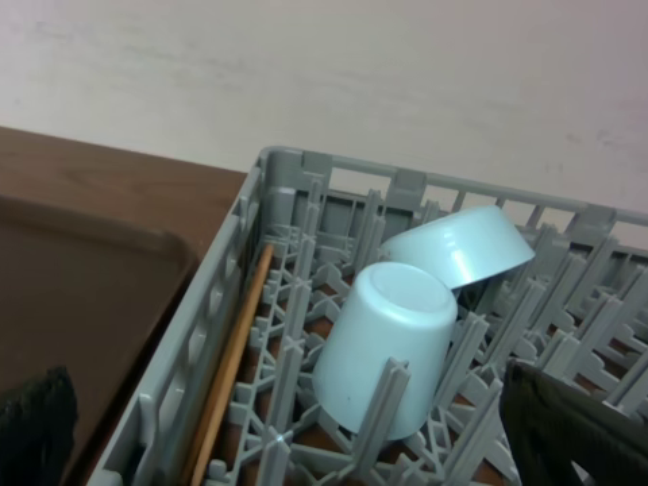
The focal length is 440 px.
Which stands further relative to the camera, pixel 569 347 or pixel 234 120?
pixel 234 120

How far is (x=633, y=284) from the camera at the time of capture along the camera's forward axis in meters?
0.439

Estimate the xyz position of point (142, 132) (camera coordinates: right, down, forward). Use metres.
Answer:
(-0.255, -0.155, 0.590)

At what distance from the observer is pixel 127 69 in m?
0.551

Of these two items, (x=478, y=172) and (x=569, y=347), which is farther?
(x=478, y=172)

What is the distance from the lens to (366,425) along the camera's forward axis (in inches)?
9.55

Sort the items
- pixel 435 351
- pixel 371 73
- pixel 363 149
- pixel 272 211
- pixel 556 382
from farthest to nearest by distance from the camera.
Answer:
pixel 363 149 > pixel 371 73 > pixel 272 211 > pixel 435 351 > pixel 556 382

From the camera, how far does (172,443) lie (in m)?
0.197

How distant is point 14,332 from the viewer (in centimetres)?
29.0

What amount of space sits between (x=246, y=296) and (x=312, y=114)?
30.6cm

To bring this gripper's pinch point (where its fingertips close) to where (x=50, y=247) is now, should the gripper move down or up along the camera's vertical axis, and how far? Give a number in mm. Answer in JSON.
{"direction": "up", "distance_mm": 30}

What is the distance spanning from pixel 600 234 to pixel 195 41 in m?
0.502

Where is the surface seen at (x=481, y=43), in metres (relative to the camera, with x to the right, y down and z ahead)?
(0.180, -0.230, 0.523)

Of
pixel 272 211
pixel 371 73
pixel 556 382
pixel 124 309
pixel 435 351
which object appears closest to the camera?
pixel 556 382

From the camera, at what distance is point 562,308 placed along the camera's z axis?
418 mm

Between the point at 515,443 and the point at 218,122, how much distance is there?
0.556m

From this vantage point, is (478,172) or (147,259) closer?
(147,259)

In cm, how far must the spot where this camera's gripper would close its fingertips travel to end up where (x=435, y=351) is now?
16.1

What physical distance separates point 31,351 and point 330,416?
0.206 m

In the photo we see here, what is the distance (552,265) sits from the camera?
0.471 metres

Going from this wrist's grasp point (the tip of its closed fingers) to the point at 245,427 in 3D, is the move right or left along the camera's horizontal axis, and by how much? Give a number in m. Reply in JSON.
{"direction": "left", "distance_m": 0.036}

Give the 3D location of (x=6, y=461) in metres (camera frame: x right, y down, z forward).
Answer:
(-0.054, 0.037, 0.069)

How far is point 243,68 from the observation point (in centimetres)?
54.5

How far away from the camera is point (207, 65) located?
1.788 feet

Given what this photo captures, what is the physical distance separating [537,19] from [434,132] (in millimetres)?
160

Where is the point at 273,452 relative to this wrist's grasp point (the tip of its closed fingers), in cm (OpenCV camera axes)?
(-1.0, 4.8, 7.5)

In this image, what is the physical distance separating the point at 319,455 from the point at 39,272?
27.7cm
